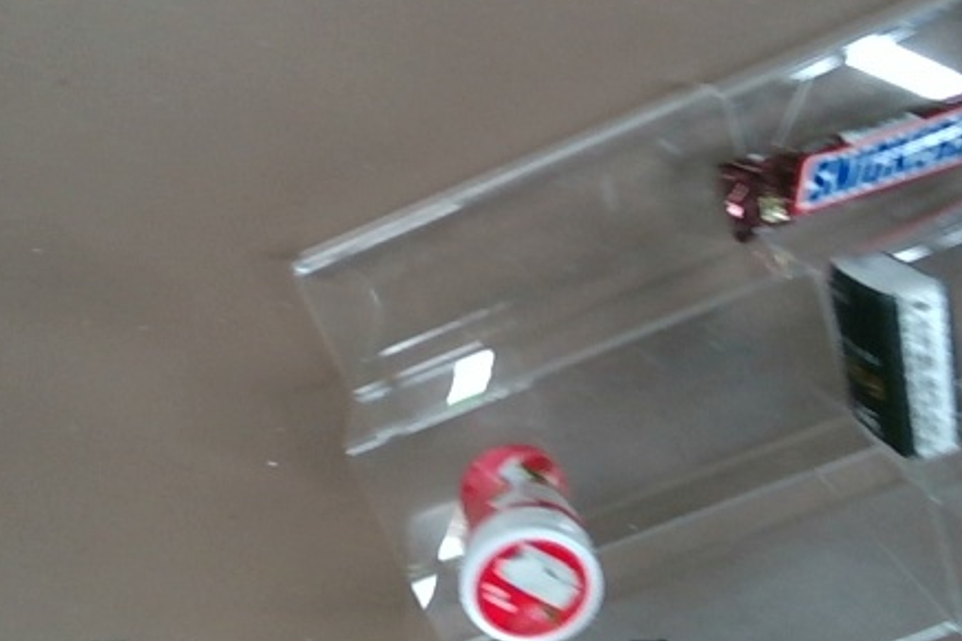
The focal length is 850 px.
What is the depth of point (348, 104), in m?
0.438
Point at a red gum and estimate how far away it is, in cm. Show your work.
Pixel: (527, 549)
Opposite edges: (464, 548), (593, 545)
Size in the image = sqrt((593 - 464)^2 + (548 - 545)^2) = 129 px
Physical size ≈ 5.0 cm
Depth = focal length * physical size / size in the image = 850 * 5.0 / 129 = 32.9 cm
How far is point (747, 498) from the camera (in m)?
0.433
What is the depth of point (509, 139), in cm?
44.4
